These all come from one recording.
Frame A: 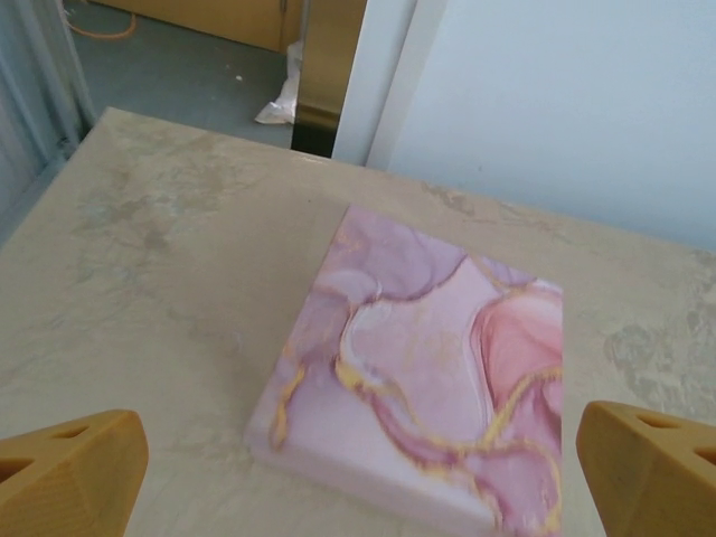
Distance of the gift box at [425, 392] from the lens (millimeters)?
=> 219
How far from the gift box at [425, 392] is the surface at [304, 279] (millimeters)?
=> 139
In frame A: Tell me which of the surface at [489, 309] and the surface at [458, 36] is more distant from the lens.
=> surface at [458, 36]
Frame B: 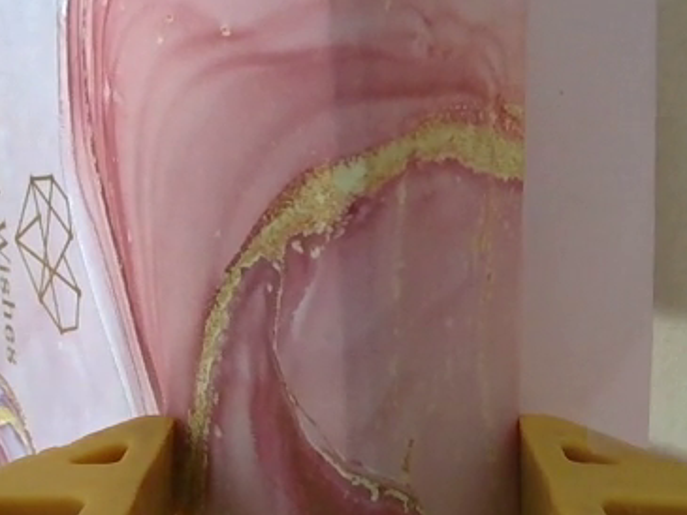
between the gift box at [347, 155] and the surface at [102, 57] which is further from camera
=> surface at [102, 57]
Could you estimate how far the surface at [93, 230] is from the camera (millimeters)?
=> 103
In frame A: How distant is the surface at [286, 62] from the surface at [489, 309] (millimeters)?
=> 1835
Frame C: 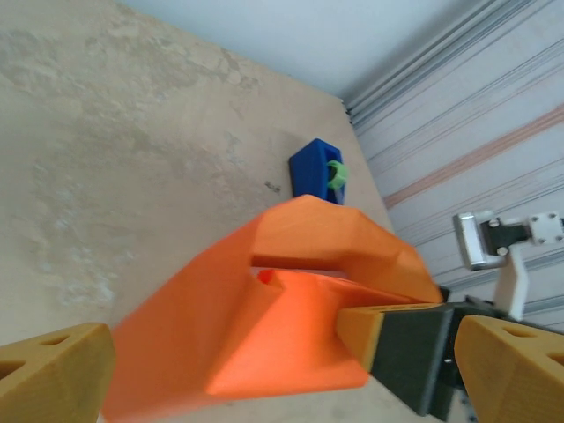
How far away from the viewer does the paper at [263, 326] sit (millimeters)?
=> 184
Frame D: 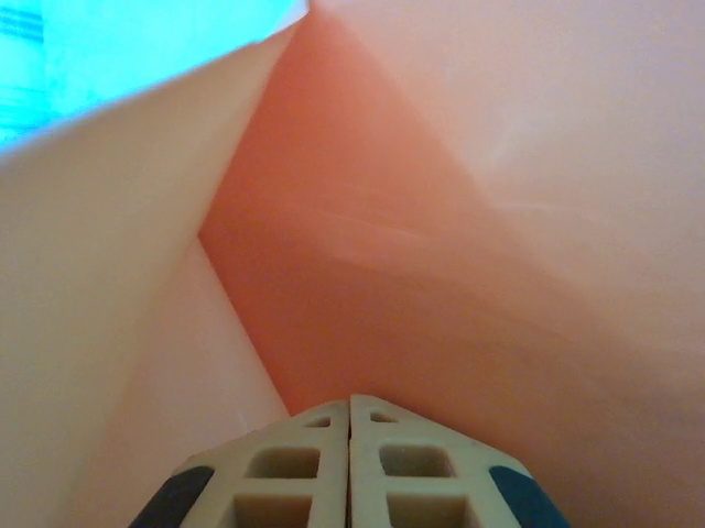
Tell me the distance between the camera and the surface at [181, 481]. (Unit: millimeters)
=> 61
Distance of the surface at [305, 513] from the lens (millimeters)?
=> 58
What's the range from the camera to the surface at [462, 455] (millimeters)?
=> 67
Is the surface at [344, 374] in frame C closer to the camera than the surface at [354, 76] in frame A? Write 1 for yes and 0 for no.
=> 1
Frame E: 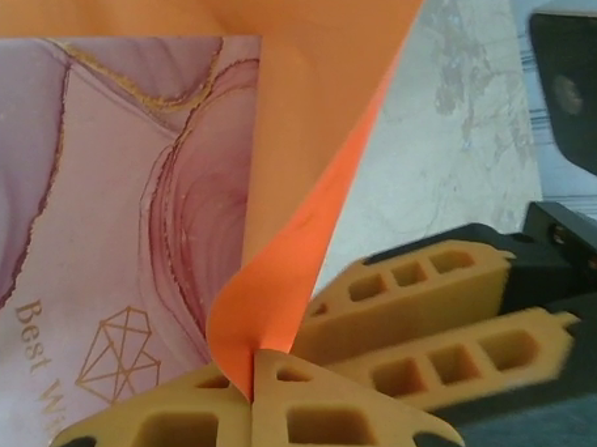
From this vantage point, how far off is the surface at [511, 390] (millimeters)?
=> 100
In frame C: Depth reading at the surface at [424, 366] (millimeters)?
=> 185
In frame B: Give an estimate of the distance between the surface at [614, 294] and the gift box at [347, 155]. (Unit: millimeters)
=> 64
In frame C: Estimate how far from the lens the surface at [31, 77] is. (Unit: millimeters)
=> 340
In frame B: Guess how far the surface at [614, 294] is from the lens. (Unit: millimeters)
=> 113
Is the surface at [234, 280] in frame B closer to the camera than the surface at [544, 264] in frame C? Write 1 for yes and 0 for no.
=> 1
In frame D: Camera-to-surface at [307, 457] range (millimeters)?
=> 71
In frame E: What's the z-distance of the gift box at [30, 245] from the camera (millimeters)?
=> 102
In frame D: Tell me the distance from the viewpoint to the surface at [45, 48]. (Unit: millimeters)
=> 495
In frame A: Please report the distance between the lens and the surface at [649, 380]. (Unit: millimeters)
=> 338
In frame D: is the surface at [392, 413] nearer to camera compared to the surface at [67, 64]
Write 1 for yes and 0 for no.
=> 1
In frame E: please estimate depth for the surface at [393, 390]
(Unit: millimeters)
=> 116
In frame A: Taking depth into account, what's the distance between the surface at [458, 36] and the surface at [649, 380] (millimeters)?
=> 316
